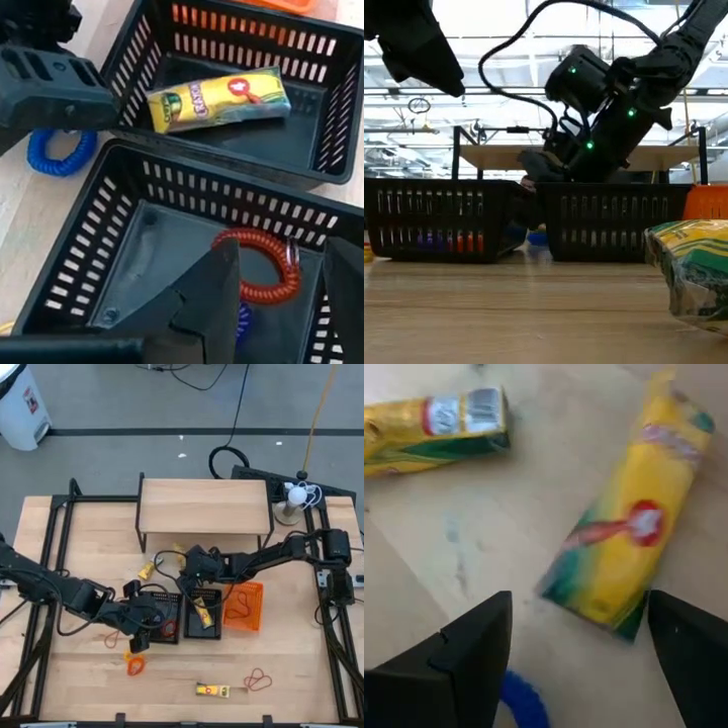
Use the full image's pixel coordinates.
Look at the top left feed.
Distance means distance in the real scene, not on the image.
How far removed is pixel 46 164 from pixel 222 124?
121 millimetres

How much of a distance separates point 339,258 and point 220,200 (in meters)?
0.15

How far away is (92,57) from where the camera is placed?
0.32 meters

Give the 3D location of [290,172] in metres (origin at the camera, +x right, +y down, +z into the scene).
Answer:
(0.059, -0.005, 0.205)

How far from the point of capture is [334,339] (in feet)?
0.64

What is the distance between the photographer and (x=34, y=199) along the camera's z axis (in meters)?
0.27

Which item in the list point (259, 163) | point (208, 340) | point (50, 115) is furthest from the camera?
point (259, 163)

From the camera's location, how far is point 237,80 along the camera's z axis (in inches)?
10.28

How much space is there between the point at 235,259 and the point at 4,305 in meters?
0.21

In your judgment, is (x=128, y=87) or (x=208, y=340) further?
(x=128, y=87)

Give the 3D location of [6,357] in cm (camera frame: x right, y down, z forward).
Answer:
(-1.6, 1.6, 3.9)

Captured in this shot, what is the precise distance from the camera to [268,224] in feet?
0.77

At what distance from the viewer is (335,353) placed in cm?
18.8

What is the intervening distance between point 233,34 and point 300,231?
5.74 inches

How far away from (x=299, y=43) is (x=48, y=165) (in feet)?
0.61

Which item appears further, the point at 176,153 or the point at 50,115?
the point at 176,153

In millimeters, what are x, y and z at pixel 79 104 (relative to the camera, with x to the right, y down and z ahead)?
(-46, -35, 186)

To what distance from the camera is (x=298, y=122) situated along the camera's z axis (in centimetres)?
27.5

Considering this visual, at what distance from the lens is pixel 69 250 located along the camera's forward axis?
212 mm

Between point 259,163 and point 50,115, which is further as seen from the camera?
point 259,163

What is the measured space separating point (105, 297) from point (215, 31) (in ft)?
0.63

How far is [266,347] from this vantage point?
0.22 metres

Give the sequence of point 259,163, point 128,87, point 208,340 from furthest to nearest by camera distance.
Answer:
point 128,87, point 259,163, point 208,340
